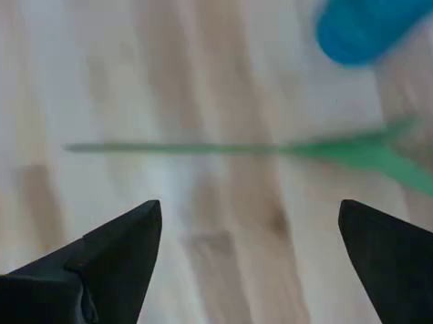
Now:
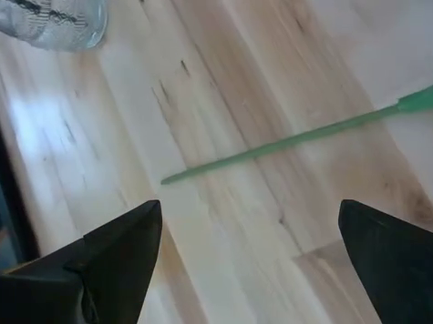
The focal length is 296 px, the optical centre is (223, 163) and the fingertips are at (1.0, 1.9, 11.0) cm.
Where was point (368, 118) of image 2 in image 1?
[269, 150]
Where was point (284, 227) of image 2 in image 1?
[180, 213]
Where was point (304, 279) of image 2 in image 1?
[186, 257]
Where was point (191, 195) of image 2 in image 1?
[96, 167]
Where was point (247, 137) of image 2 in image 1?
[169, 134]
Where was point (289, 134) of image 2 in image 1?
[204, 141]
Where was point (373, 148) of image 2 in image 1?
[262, 172]
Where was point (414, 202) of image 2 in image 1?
[277, 215]
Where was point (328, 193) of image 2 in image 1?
[221, 195]
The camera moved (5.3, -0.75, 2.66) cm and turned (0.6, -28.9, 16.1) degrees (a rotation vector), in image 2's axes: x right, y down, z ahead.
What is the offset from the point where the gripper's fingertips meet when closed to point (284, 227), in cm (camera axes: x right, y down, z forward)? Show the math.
In image 1: (180, 213)
Lens distortion: small
Without the rotation = (180, 213) rotated by (-0.6, 28.9, -16.1) degrees = (350, 208)
Parallax in x = 350 − 284 = 66 px
Pixels from centre = 350 − 223 = 127 px
Depth = (focal length × move right − pixels from centre × move ahead) ÷ parallax = (296 × 5.3 − 127 × 2.66) ÷ 66 = (1568.8 − 337.82) ÷ 66 = 1230.98 ÷ 66 = 18.7 cm
Right of the camera = (x − centre x) × depth ÷ focal length = (284 − 223) × 18.7 ÷ 296 = 3.9 cm
Down from the camera = (y − centre y) × depth ÷ focal length = (227 − 163) × 18.7 ÷ 296 = 4.0 cm
From the fingertips = (right, down, depth) − fingertips = (3.9, 4.0, 18.7) − (1.0, 1.9, 11.0) = (2.9, 2.1, 7.7) cm
Between the fingers? no
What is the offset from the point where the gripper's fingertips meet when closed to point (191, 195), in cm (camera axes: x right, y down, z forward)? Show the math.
In image 1: (96, 167)
Lens distortion: small
Without the rotation = (96, 167) rotated by (-0.6, 28.9, -16.1) degrees = (257, 182)
Parallax in x = 257 − 191 = 66 px
Pixels from centre = 257 − 223 = 34 px
Depth = (focal length × move right − pixels from centre × move ahead) ÷ parallax = (296 × 5.3 − 34 × 2.66) ÷ 66 = (1568.8 − 90.44) ÷ 66 = 1478.36 ÷ 66 = 22.4 cm
Right of the camera = (x − centre x) × depth ÷ focal length = (191 − 223) × 22.4 ÷ 296 = -2.4 cm
Down from the camera = (y − centre y) × depth ÷ focal length = (195 − 163) × 22.4 ÷ 296 = 2.4 cm
From the fingertips = (right, down, depth) − fingertips = (-2.4, 2.4, 22.4) − (1.0, 1.9, 11.0) = (-3.4, 0.5, 11.4) cm
Between the fingers? no
